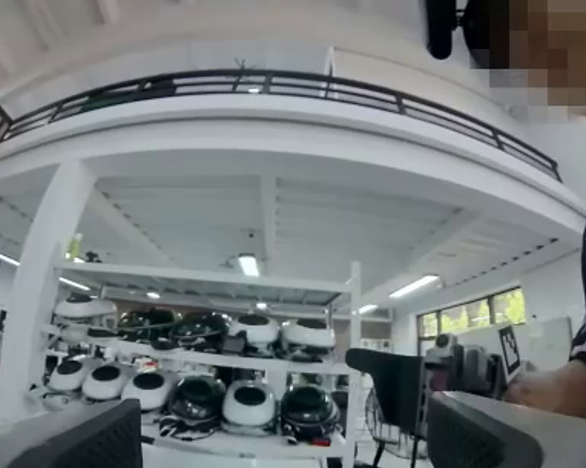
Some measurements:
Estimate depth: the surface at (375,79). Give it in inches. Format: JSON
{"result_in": 116.9}
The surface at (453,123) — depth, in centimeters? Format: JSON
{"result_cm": 240.5}
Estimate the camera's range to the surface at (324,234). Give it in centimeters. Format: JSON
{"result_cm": 313.6}
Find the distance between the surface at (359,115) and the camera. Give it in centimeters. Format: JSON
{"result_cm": 168.3}
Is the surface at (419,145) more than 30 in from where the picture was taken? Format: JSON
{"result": true}
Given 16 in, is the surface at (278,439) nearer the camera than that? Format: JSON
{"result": false}
